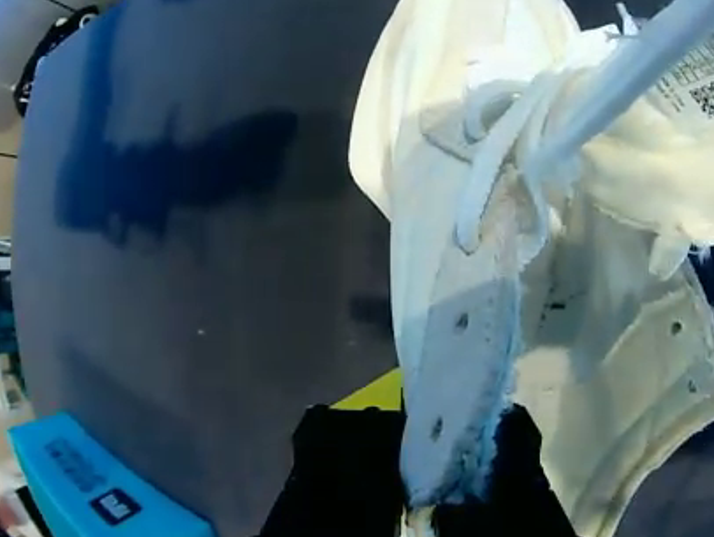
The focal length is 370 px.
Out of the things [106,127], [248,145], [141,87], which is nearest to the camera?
[248,145]

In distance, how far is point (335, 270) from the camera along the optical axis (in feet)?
0.810

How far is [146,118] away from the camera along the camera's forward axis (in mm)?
320

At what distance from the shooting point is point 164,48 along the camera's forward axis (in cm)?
31.1

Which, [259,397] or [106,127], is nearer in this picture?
[259,397]

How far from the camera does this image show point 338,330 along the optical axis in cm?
24.9

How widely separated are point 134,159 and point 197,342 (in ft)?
0.649

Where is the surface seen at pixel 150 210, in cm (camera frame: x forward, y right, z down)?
(31.8, -20.3, -4.9)

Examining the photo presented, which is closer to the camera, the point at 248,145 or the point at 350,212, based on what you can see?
the point at 350,212

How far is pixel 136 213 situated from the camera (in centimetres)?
32.8

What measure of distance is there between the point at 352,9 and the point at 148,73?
247 millimetres

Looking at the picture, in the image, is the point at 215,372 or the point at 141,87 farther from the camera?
the point at 141,87

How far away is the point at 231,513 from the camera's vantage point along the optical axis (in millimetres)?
318

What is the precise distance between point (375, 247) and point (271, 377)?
131 mm

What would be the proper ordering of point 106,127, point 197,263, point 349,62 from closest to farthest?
point 349,62, point 197,263, point 106,127

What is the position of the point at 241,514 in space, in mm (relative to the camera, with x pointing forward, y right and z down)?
(312, -129, 255)

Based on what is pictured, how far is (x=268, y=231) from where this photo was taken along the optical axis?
0.869 feet

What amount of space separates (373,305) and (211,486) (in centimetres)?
28.1

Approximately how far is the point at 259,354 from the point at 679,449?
32.2 centimetres

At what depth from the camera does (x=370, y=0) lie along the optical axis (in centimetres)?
22.4

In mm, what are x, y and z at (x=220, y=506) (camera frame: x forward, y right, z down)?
(323, -156, 256)

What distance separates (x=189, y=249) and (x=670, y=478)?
0.426m

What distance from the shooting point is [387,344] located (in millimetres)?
236
